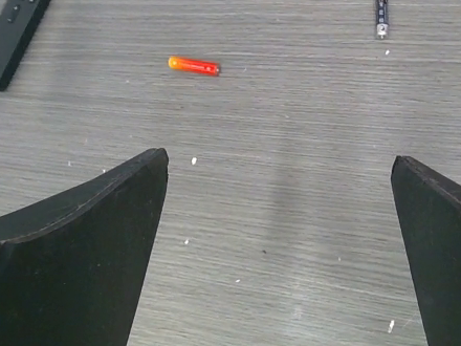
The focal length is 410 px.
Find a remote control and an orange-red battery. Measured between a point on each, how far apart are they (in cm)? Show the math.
Remote control: pixel (5, 46), depth ≈ 37.3 cm
Orange-red battery: pixel (177, 63), depth ≈ 33.5 cm
Difference in the image plane ≈ 17.0 cm
Depth difference = 37.3 − 33.5 = 3.8 cm
Total distance = √(difference in the image plane² + depth difference²) = √(17.0² + 3.8²) = 17.4 cm
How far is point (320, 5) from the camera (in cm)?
33.2
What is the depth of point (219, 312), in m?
0.30
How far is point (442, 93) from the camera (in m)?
0.30
